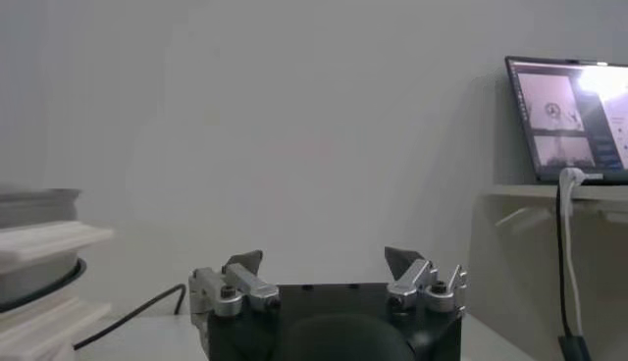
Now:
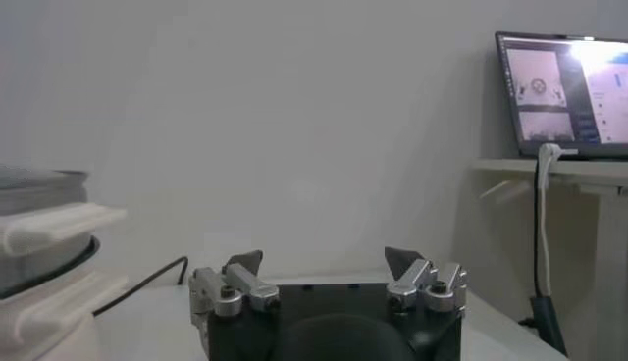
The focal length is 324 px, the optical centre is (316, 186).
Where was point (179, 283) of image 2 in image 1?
[176, 313]
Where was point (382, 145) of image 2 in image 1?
[391, 170]
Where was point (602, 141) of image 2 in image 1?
[625, 167]
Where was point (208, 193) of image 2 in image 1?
[210, 217]
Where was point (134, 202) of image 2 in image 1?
[134, 225]
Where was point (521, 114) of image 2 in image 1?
[536, 138]
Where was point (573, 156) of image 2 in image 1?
[597, 181]
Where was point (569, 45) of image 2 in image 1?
[582, 70]
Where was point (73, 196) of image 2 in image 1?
[59, 214]
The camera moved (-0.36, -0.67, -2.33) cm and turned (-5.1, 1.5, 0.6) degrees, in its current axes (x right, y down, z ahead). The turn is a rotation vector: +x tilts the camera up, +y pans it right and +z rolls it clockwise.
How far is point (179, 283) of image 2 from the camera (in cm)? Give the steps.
Match in image 1: (176, 313)
Lens distortion: small
Without the rotation = (176, 313) rotated by (5.1, -1.5, -0.6) degrees = (171, 283)
Parallax in x = 171 - 179 = -8 px, too small to triangulate
Depth by eye: about 58.4 cm
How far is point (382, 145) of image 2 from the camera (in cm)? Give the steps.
Match in image 1: (391, 170)
Lens distortion: small
Without the rotation = (391, 170) rotated by (5.1, -1.5, -0.6) degrees = (382, 140)
Parallax in y = 140 - 145 = -5 px, too small to triangulate
Depth by eye: about 63.8 cm
